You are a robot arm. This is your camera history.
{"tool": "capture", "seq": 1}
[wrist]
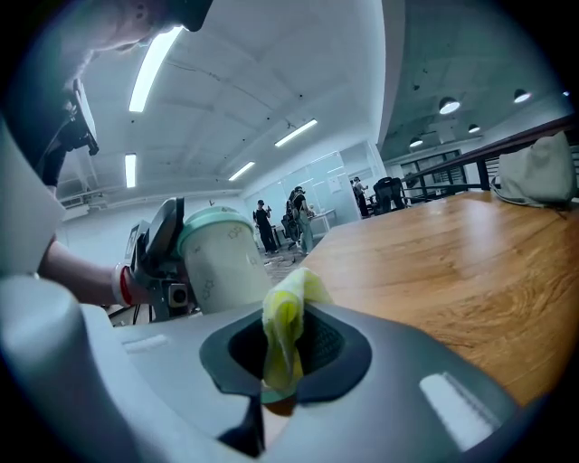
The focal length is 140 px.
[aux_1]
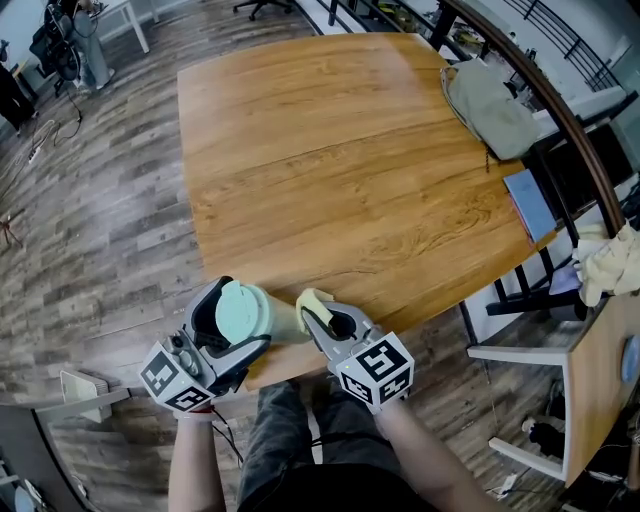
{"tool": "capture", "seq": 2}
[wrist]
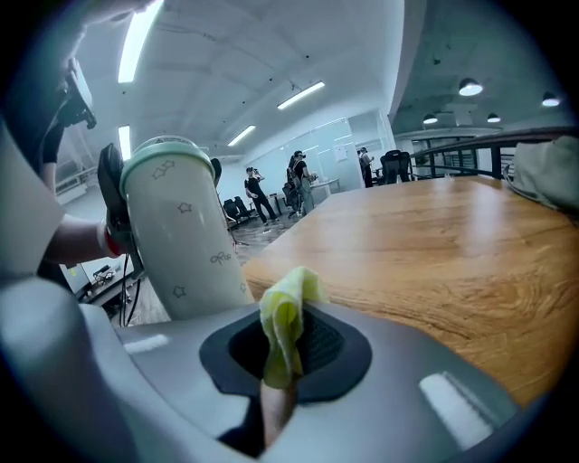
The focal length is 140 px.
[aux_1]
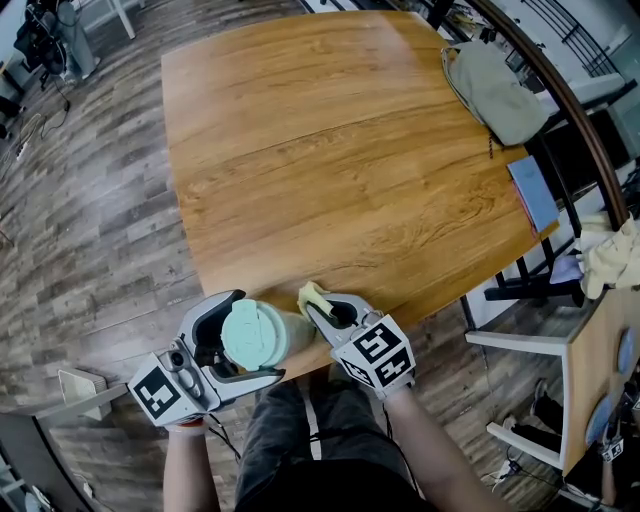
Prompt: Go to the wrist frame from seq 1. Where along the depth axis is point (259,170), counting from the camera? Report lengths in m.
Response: About 4.85 meters

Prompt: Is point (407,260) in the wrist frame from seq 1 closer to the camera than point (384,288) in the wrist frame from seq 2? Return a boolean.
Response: False

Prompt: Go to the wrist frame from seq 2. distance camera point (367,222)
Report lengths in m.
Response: About 0.30 meters

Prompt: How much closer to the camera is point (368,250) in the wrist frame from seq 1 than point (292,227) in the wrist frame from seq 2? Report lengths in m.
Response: 0.07 meters

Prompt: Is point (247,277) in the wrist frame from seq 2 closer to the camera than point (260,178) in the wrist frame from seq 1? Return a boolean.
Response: True

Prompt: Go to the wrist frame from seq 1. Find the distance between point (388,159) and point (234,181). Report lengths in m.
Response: About 6.45 meters

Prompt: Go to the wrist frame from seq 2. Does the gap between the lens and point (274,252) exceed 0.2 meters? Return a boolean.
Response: True

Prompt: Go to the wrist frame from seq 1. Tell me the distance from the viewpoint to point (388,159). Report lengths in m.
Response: About 4.60 meters

